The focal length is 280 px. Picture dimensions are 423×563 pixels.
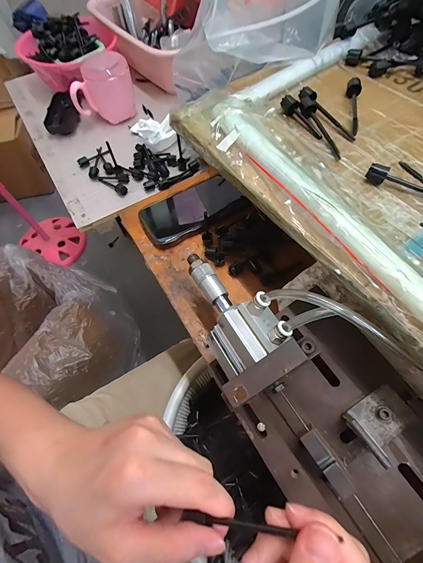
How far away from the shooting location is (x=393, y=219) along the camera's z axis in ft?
0.789

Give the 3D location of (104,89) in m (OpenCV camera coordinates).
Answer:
(-0.183, -0.331, 0.484)

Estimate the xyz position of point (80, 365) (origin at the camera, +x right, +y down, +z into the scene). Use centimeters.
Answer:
(-29.5, 19.0, 63.4)

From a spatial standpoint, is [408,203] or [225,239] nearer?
[408,203]

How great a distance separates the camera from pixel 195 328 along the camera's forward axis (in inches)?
13.60

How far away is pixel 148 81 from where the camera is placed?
0.600 meters

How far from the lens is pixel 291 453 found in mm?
260

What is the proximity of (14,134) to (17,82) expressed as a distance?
666mm

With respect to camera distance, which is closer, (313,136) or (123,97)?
(313,136)

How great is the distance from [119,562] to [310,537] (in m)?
0.103

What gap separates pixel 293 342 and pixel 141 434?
12.6cm

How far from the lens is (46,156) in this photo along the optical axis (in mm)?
506

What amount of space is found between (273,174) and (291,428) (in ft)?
0.782

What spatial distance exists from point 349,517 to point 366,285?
7.68 inches

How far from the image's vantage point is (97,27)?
1.856 ft

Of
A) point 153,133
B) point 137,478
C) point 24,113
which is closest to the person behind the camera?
point 137,478

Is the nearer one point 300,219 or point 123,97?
point 300,219

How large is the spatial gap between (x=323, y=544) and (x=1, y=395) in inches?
11.43

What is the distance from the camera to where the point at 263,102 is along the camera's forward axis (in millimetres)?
311

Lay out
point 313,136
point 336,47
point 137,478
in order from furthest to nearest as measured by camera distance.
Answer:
point 336,47, point 313,136, point 137,478

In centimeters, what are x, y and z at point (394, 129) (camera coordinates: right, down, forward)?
(19.3, -16.0, 29.5)

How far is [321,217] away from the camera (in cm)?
23.0

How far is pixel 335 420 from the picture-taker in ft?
0.840
